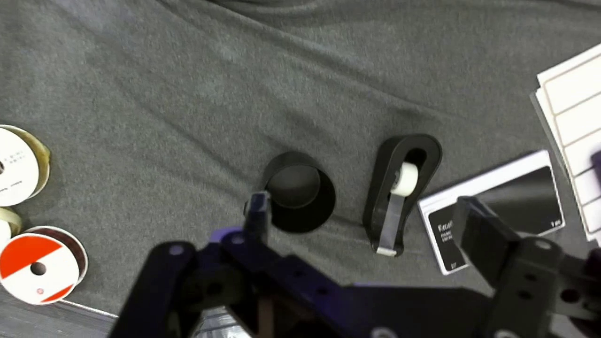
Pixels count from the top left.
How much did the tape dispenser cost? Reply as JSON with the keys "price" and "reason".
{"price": null, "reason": "The photo doesn't show what the tape dispenser cost."}

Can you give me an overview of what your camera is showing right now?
I'm looking down at a dark grey cloth with a black cylindrical container and a black tape dispenser near the middle. Some spools are at the left edge, and a black-and-white package and some white sheets or panels are on the right. Parts of my black gripper show along the bottom.

I'm wondering how far the black cup @ [300, 195] is from the surface at [588, 34]. Roughly is fine.
Approximately 444 millimetres

How far is the surface at [528, 196] located from the surface at [63, 255]? Roughly is fine.
Approximately 653 millimetres

what is distance of the black cup @ [300, 195] to the camera
Roughly is fine.
Approximately 465 millimetres

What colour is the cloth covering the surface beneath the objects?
The cloth is dark grey.

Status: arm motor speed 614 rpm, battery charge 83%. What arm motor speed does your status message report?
The reported arm motor speed is 614 rpm.

